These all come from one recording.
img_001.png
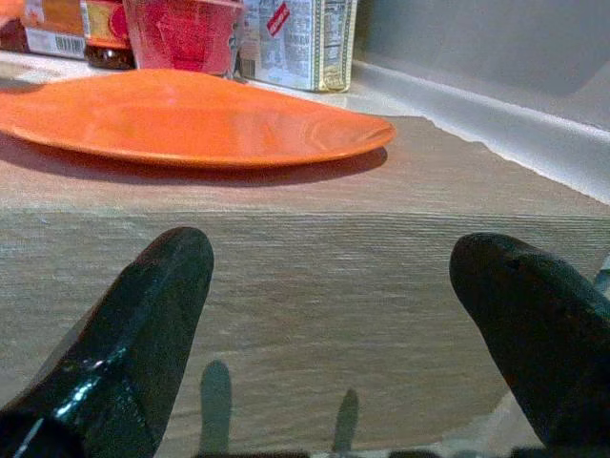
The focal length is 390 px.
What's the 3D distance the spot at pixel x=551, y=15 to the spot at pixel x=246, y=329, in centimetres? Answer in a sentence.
The vector from the spot at pixel x=551, y=15 to the spot at pixel x=246, y=329 has a length of 31.0 cm.
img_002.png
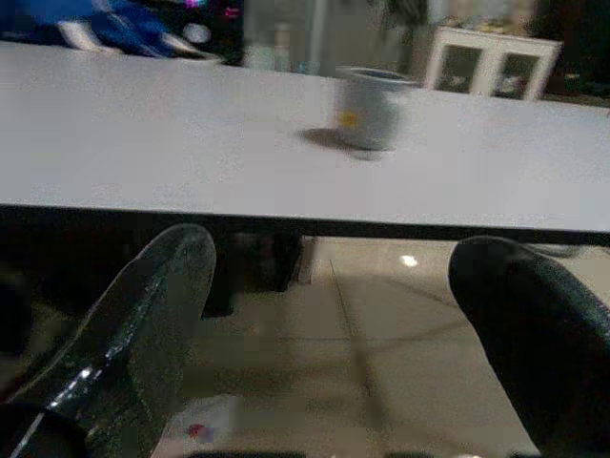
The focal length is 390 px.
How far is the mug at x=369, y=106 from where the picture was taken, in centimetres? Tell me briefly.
The mug at x=369, y=106 is at a depth of 42.4 cm.
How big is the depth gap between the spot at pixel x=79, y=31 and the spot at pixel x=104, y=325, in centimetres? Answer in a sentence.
The spot at pixel x=79, y=31 sits deeper in the scene than the spot at pixel x=104, y=325, by 80.9 cm.
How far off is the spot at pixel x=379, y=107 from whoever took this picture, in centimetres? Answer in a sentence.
The range from the camera to the spot at pixel x=379, y=107 is 42.2 cm.
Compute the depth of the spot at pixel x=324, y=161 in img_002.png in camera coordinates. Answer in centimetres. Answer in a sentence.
The spot at pixel x=324, y=161 in img_002.png is at a depth of 41.3 cm.
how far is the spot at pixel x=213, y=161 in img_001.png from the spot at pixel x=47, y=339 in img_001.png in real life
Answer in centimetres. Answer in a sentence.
The distance from the spot at pixel x=47, y=339 in img_001.png to the spot at pixel x=213, y=161 in img_001.png is 10.6 cm.
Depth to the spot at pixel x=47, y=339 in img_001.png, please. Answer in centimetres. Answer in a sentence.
The camera sees the spot at pixel x=47, y=339 in img_001.png at a depth of 16.6 cm.
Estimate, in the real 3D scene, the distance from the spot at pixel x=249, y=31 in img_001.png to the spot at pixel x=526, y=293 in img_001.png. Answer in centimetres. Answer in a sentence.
Measured in 3D, the distance from the spot at pixel x=249, y=31 in img_001.png to the spot at pixel x=526, y=293 in img_001.png is 51.9 cm.
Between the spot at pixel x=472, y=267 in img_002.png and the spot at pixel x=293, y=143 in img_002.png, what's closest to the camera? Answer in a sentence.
Comparing how far the spot at pixel x=472, y=267 in img_002.png and the spot at pixel x=293, y=143 in img_002.png are from the camera, the nearer is the spot at pixel x=472, y=267 in img_002.png.
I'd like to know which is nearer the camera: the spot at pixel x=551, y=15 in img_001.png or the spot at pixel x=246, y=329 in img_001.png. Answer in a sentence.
Of the spot at pixel x=551, y=15 in img_001.png and the spot at pixel x=246, y=329 in img_001.png, the shallower in depth is the spot at pixel x=246, y=329 in img_001.png.
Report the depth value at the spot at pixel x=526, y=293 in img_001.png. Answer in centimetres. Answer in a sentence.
The spot at pixel x=526, y=293 in img_001.png is at a depth of 7.6 cm.
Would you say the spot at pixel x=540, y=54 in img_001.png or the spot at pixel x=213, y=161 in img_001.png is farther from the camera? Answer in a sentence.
Depth comparison of the spot at pixel x=540, y=54 in img_001.png and the spot at pixel x=213, y=161 in img_001.png: the farther is the spot at pixel x=540, y=54 in img_001.png.
